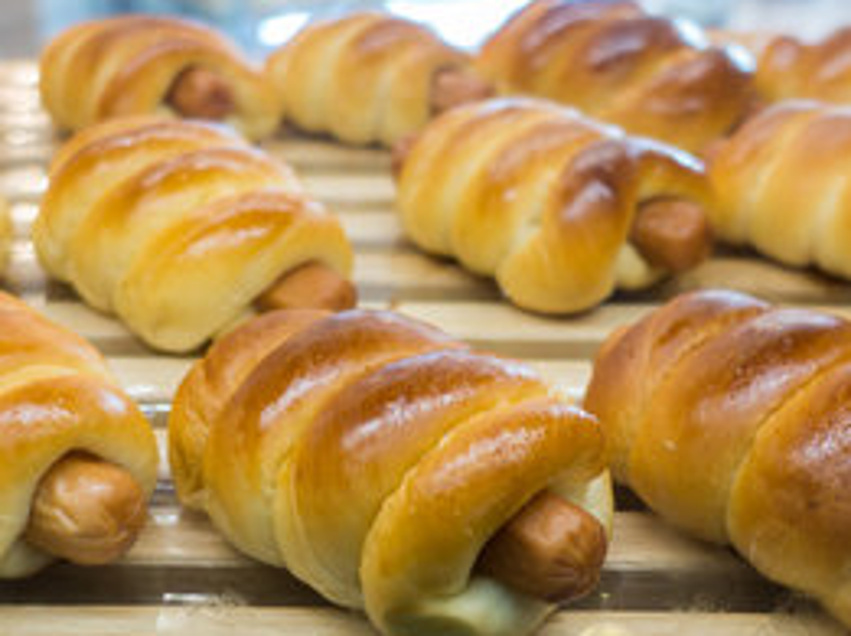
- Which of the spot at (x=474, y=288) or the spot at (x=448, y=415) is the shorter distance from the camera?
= spot at (x=448, y=415)
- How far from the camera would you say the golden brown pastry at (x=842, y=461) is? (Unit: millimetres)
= 321
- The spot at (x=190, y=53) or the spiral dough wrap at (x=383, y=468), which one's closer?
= spiral dough wrap at (x=383, y=468)
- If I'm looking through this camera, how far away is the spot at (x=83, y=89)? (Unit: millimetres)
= 582
